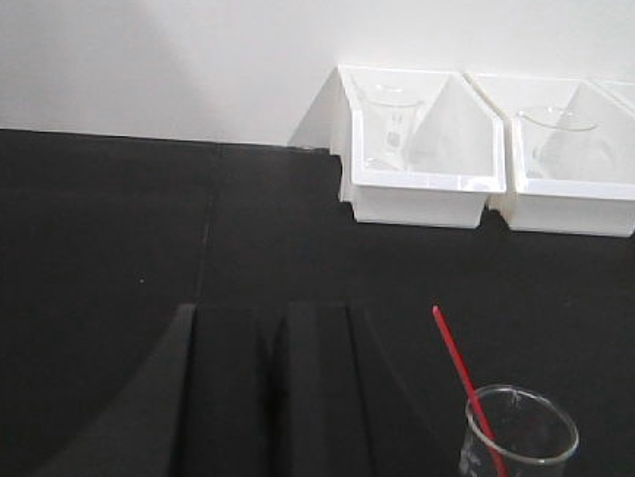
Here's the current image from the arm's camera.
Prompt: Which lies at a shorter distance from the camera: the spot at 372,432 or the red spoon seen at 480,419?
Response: The spot at 372,432

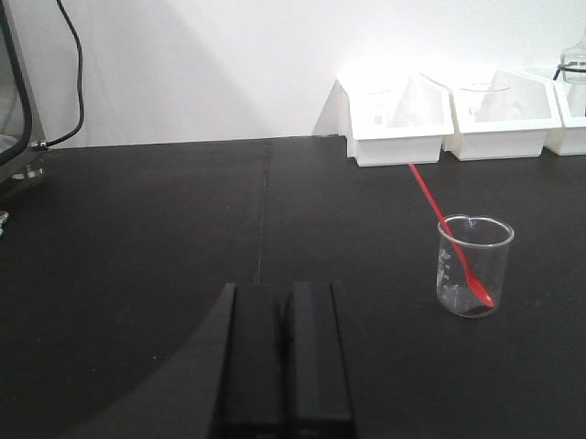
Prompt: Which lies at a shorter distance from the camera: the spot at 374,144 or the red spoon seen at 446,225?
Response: The red spoon seen at 446,225

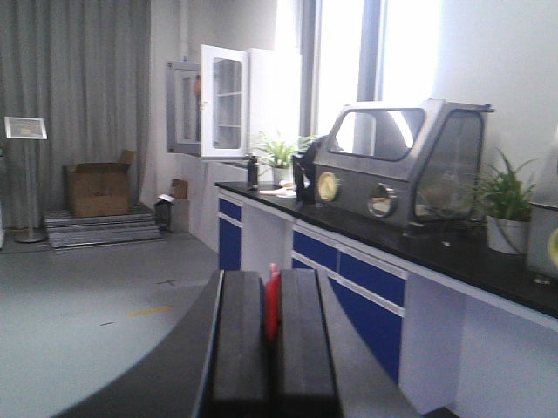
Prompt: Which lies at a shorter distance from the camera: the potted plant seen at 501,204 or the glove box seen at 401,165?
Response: The potted plant

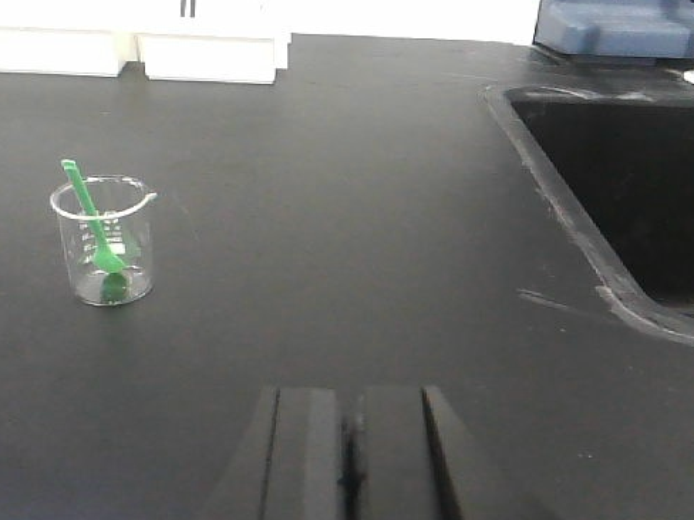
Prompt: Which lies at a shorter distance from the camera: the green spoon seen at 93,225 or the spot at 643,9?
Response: The green spoon seen at 93,225

